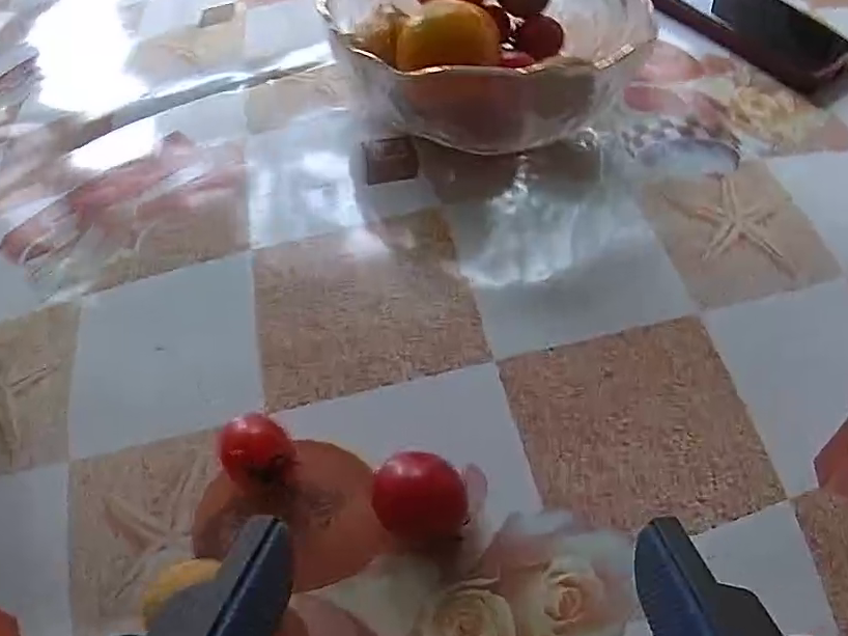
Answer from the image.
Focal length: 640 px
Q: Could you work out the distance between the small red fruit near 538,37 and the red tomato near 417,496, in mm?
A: About 196 mm.
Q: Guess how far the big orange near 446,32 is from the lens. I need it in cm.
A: I'd say 18.6 cm.
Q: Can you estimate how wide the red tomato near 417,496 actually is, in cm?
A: I'd estimate 2.1 cm.
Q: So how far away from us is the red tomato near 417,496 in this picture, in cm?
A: Roughly 13.9 cm from the viewpoint.
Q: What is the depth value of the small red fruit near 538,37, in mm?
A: Roughly 240 mm from the viewpoint.
